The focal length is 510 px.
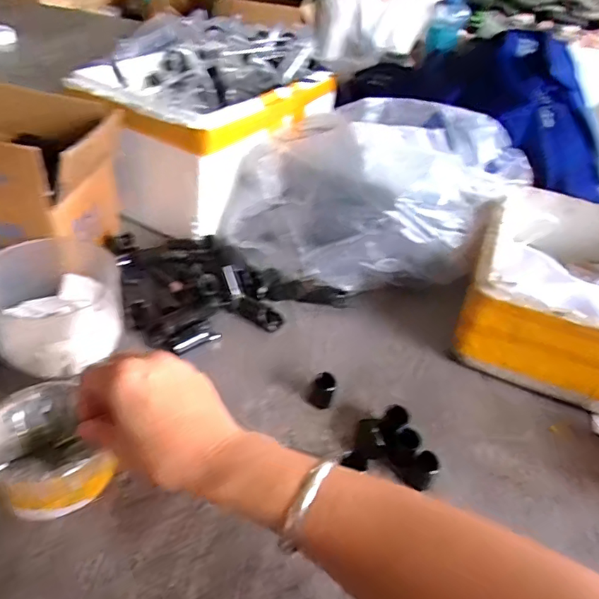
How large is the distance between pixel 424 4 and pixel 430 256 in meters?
1.451

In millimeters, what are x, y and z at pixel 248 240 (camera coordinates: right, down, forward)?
(-61, -72, 614)

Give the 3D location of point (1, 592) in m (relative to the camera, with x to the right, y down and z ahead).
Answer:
(-0.191, 0.188, 0.324)

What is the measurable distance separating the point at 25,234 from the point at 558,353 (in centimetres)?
53.0

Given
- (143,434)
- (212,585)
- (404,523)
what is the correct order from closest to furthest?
(404,523) < (143,434) < (212,585)

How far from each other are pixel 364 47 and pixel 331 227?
137.3 cm

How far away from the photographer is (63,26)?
1328mm

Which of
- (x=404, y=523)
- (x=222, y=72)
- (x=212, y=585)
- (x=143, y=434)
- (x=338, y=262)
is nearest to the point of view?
(x=404, y=523)

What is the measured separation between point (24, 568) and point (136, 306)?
0.250 m

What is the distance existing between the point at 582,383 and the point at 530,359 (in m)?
0.050

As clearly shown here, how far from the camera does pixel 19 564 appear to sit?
0.339 metres

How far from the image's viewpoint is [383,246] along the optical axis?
1.928 feet

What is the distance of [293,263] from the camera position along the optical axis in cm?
59.6

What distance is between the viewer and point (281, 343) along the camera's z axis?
1.756ft

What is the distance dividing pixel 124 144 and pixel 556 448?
1.855 ft

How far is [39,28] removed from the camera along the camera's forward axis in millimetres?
1292

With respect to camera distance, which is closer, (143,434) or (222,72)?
(143,434)

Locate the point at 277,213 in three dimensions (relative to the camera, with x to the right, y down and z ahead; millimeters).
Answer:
(-25, -101, 595)

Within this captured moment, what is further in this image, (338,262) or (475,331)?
(338,262)

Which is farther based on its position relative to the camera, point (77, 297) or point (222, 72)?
point (222, 72)

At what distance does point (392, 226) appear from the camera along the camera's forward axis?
21.58 inches

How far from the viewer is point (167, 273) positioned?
56.1cm

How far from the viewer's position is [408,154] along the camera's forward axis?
0.566 meters
